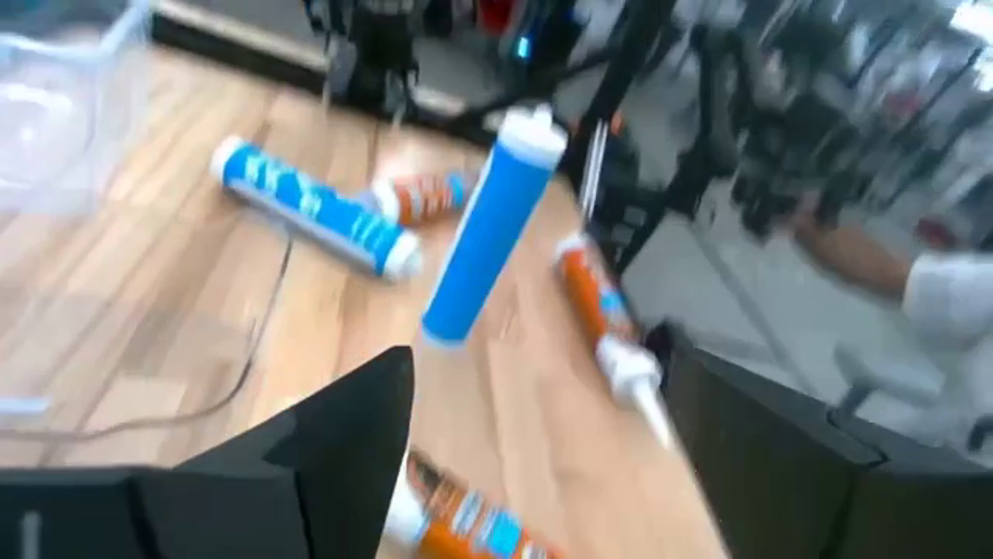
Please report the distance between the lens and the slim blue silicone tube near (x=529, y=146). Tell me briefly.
Roughly 34.0cm.

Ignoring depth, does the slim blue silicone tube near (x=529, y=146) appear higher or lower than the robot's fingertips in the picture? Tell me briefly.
In the picture, the slim blue silicone tube near (x=529, y=146) appears higher than the robot's fingertips.

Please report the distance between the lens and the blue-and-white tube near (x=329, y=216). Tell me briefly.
Roughly 48.5cm.

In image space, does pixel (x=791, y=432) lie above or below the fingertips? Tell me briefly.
Pixel (x=791, y=432) appears below the fingertips in the photo.

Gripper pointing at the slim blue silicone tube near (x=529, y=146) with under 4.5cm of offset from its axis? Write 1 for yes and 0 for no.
1

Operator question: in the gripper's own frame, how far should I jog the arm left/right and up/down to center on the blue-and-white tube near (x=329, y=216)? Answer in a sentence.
In the gripper's own frame, pointing the fingers straight at the blue-and-white tube near (x=329, y=216) calls for a shift of 17.7cm to the left and 4.8cm down.

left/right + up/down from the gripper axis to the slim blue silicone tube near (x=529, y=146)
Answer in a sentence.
Move the gripper 0.9cm to the right and 2.7cm up.

